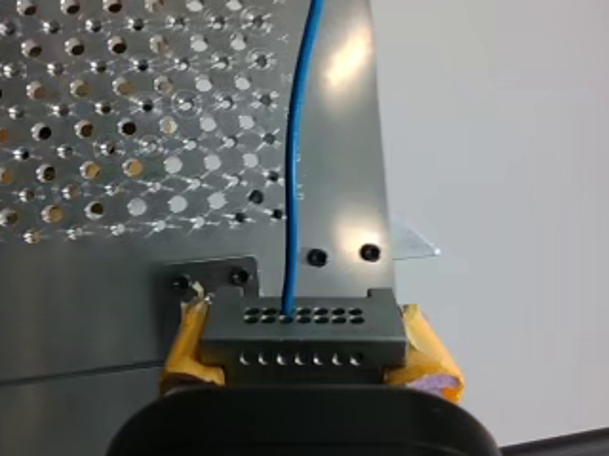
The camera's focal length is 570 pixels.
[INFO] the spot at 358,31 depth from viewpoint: 12 in
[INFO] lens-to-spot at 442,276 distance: 14 in
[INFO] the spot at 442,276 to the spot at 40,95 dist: 9 in
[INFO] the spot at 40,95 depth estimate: 11 in
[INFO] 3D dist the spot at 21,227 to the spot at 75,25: 4 in
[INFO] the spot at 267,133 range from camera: 12 in
